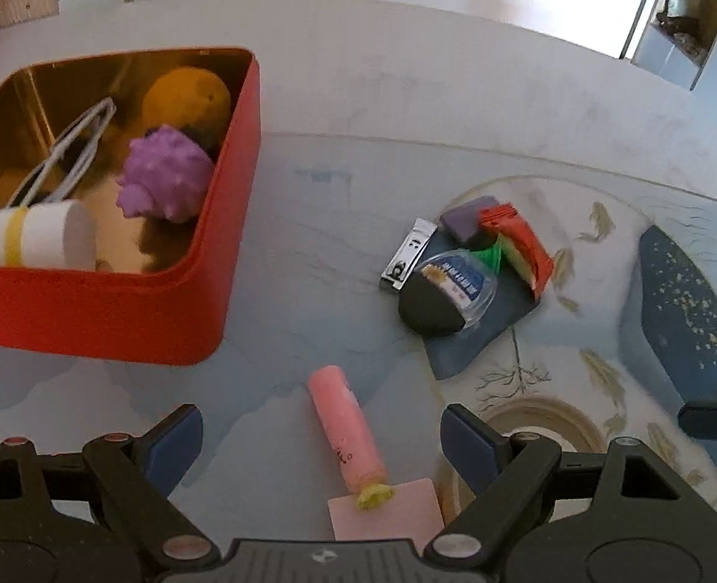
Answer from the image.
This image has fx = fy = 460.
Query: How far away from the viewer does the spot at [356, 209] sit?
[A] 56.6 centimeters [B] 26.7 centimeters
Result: B
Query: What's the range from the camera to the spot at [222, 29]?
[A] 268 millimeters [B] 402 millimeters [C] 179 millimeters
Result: B
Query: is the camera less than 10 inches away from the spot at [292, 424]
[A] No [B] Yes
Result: B
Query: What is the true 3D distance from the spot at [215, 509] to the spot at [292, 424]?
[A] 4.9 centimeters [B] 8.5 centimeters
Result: A
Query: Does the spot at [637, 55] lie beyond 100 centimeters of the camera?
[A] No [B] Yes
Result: B
